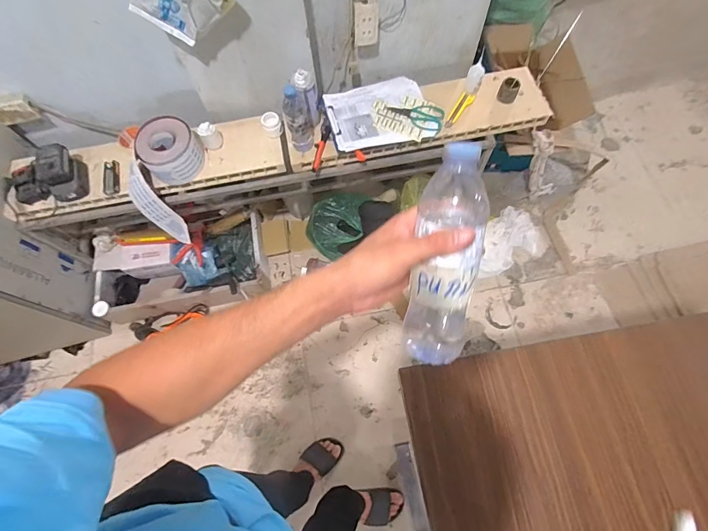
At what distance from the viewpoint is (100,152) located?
3.684 feet

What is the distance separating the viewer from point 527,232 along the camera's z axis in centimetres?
152.0

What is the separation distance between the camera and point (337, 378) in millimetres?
1376

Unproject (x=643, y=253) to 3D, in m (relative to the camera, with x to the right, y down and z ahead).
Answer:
(1.124, -0.045, 1.443)

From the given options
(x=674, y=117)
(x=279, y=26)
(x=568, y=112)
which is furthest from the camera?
(x=674, y=117)

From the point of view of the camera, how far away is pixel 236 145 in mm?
1170

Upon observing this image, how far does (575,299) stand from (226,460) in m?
1.401

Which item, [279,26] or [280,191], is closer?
[279,26]

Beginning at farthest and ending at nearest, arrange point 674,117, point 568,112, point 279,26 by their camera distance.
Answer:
point 674,117, point 568,112, point 279,26

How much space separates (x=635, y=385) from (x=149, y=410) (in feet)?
2.105

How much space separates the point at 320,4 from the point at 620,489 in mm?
1272

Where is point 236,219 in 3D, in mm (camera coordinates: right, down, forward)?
(-474, -187, 1494)

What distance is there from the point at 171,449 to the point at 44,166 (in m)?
0.968

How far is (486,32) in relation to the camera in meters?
1.569

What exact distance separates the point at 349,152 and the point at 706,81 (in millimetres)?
1756

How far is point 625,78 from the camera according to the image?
5.686 ft

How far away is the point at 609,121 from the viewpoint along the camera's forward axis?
5.511 feet

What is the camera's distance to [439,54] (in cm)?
124.9

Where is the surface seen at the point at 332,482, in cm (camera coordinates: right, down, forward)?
(-7.2, 73.3, 125.6)

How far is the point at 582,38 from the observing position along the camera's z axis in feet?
6.515

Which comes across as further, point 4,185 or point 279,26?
point 4,185

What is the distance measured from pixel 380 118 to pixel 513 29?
2.928ft
